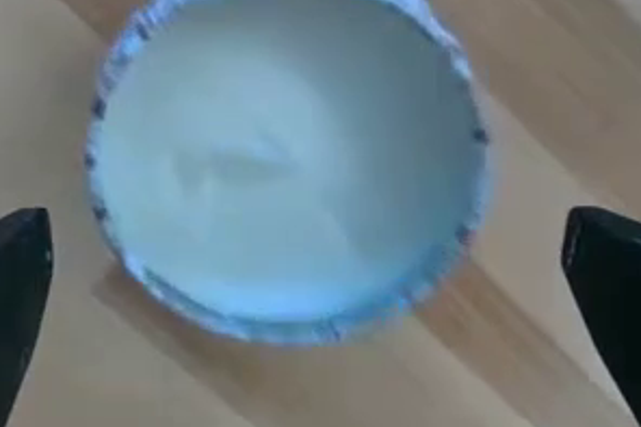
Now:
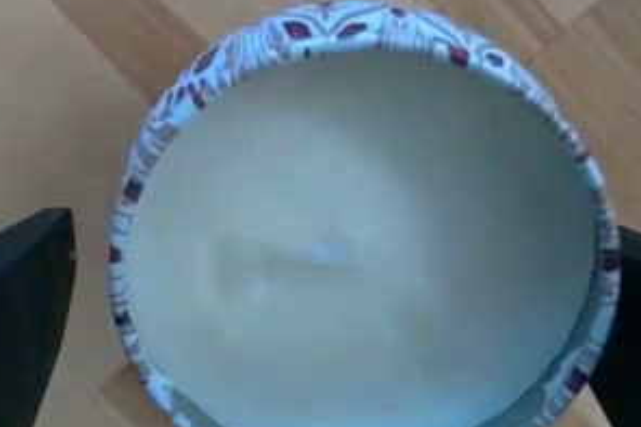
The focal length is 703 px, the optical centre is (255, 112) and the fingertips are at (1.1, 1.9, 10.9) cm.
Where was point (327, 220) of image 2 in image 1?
[261, 126]
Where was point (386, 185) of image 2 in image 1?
[299, 91]
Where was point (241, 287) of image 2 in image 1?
[200, 185]
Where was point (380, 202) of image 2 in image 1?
[296, 106]
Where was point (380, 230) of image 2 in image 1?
[305, 132]
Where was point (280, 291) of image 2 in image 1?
[232, 188]
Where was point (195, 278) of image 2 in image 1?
[161, 180]
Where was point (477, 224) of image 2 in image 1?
[375, 118]
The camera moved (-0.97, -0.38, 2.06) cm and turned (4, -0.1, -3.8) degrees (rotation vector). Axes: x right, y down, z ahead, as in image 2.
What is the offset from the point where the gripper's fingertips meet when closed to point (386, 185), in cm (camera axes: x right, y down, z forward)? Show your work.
In image 1: (299, 91)
Lens distortion: small
Corrected for the turn = (299, 91) rotated by (-4, 0.1, 3.8) degrees = (300, 143)
Parallax in x = 300 - 386 = -86 px
Pixels from centre = 300 - 255 = 45 px
Depth = (focal length · move right - pixels from centre · move ahead) / parallax = (703 · (-0.97) - 45 · 2.06) / (-86) = (-681.91 - 92.7) / (-86) = -774.61 / (-86) = 9.0 cm
Right of the camera = (x - centre x) · depth / focal length = (386 - 255) · 9.0 / 703 = 1.7 cm
Down from the camera = (y - centre y) · depth / focal length = (185 - 112) · 9.0 / 703 = 0.9 cm
Offset = (right, down, depth) - fingertips = (1.7, 0.9, 9.0) - (1.1, 1.9, 10.9) = (0.6, -1.0, -1.9) cm
Between the fingers? maybe
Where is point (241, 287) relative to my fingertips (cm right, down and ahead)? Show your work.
In image 1: (200, 185)
Lens distortion: small
Corrected for the turn = (200, 185) rotated by (-4, 0.1, 3.8) degrees = (194, 231)
Parallax in y = 231 - 287 = -56 px
Pixels from centre = 231 - 112 = 119 px
Depth = (focal length · move down - pixels from centre · move ahead) / parallax = (703 · (-0.38) - 119 · 2.06) / (-56) = (-267.14 - 245.14) / (-56) = -512.28 / (-56) = 9.1 cm
Right of the camera = (x - centre x) · depth / focal length = (241 - 255) · 9.1 / 703 = -0.2 cm
Down from the camera = (y - centre y) · depth / focal length = (287 - 112) · 9.1 / 703 = 2.3 cm
Offset = (right, down, depth) - fingertips = (-0.2, 2.3, 9.1) - (1.1, 1.9, 10.9) = (-1.3, 0.4, -1.8) cm
Between the fingers? yes
